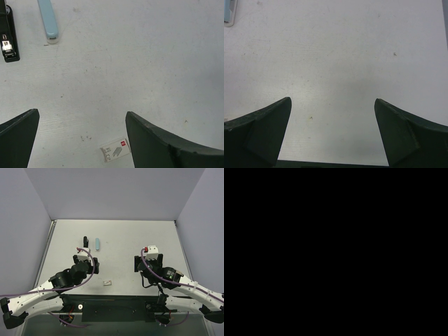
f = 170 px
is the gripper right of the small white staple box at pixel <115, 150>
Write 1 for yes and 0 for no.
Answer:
0
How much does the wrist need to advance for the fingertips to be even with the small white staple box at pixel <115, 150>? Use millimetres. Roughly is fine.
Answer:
approximately 49 millimetres
